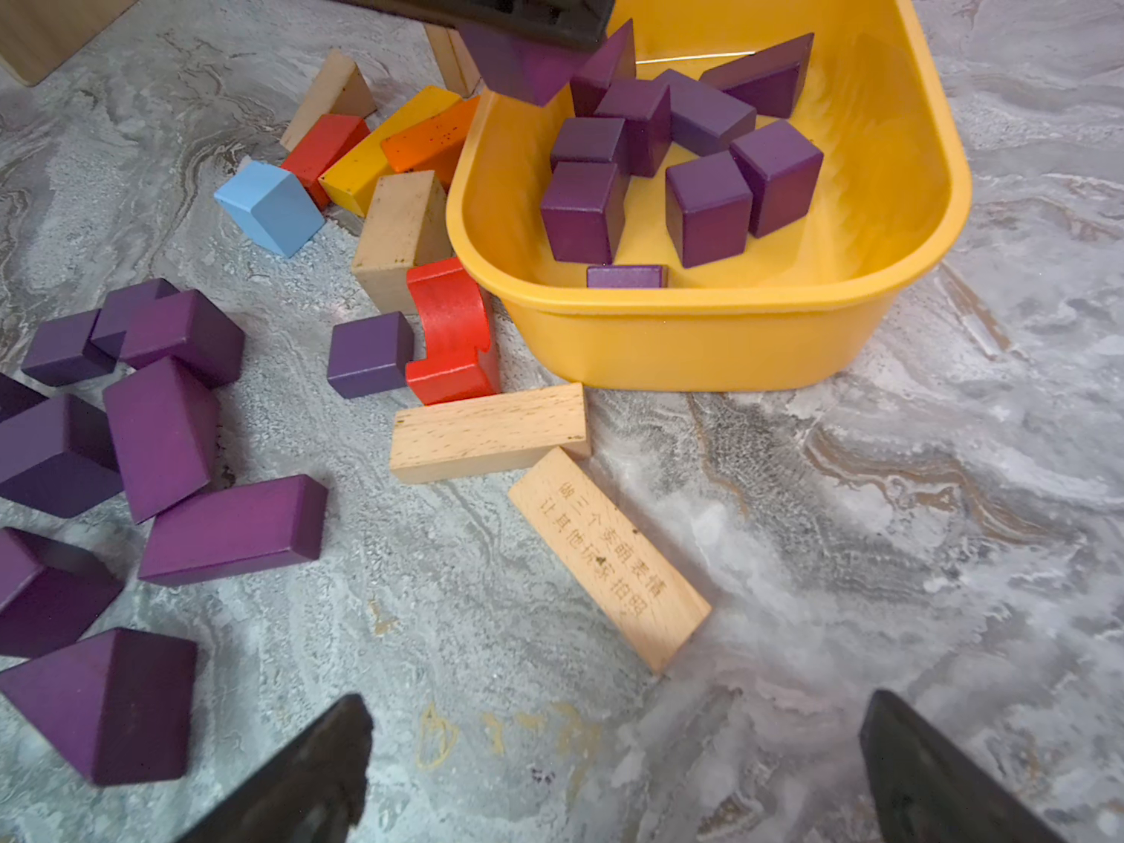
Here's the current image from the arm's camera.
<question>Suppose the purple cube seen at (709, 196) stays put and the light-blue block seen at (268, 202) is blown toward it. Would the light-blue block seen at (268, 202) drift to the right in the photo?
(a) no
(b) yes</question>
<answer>(b)</answer>
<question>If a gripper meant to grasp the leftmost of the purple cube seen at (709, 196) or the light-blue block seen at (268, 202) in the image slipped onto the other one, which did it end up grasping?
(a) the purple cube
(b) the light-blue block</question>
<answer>(a)</answer>
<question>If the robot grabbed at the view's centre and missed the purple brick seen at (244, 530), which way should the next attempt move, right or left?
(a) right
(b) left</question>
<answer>(b)</answer>
